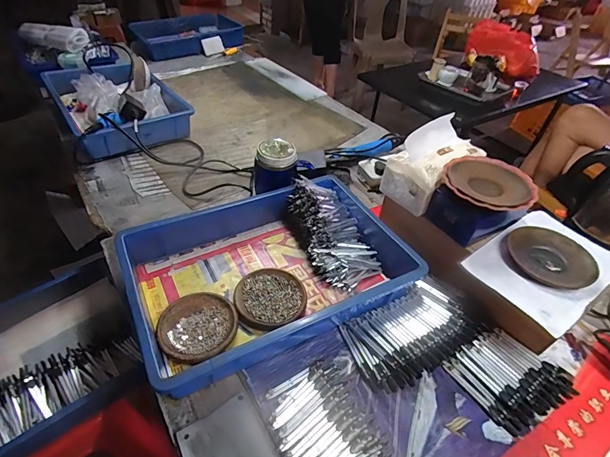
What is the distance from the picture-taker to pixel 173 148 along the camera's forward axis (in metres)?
0.879

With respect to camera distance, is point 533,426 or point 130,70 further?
point 130,70

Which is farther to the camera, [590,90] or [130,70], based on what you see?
[590,90]

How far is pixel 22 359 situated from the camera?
2.022ft

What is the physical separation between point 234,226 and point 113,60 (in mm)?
842

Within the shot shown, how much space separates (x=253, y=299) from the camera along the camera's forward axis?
0.561 metres

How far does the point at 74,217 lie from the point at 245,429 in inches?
49.13

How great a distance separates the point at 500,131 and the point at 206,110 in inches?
81.80

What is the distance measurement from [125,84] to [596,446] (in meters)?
1.306

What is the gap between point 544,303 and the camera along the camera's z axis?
1.650 feet

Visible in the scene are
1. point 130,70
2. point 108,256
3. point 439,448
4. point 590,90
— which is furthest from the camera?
point 590,90

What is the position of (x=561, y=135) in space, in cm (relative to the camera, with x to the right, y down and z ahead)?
(92.0, -33.9, 132.8)

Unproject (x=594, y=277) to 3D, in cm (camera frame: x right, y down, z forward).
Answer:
(40.9, 7.0, 52.4)

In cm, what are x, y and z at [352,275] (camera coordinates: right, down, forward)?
(8.1, 8.1, 61.5)

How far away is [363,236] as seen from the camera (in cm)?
67.6

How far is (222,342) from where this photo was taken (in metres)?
0.498

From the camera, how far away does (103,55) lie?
1083mm

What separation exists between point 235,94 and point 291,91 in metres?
0.184

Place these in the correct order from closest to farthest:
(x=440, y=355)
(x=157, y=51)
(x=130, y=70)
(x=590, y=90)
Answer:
(x=440, y=355), (x=130, y=70), (x=157, y=51), (x=590, y=90)

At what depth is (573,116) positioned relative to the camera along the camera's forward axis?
1288 mm

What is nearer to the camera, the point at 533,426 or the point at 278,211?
the point at 533,426

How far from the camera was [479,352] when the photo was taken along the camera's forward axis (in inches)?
21.23

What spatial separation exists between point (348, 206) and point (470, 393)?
0.362 m
